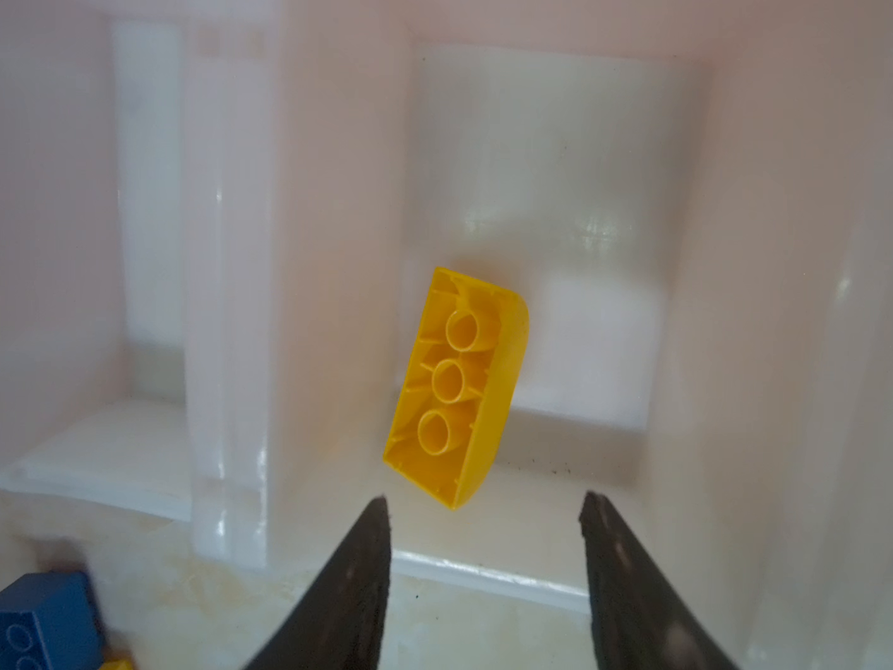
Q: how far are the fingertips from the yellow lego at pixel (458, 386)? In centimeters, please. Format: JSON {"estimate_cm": 5.2}
